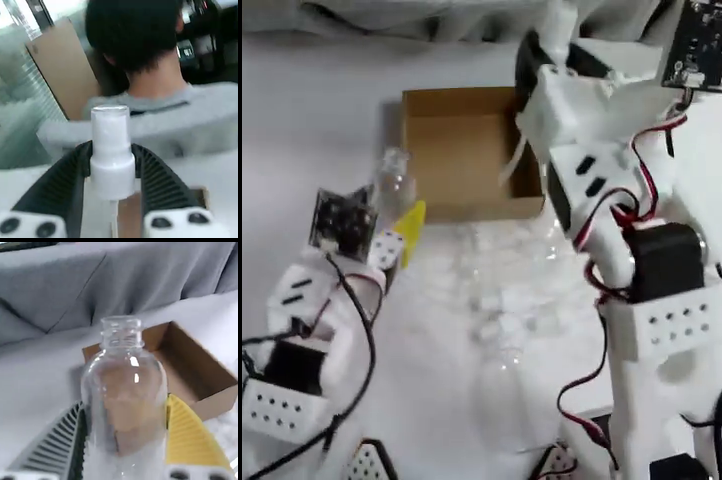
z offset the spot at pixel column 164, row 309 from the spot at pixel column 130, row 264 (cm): 14.2
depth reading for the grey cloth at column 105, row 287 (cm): 37.3
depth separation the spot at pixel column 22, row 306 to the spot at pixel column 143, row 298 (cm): 6.6
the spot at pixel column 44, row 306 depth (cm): 38.5
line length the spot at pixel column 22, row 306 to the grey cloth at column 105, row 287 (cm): 14.2
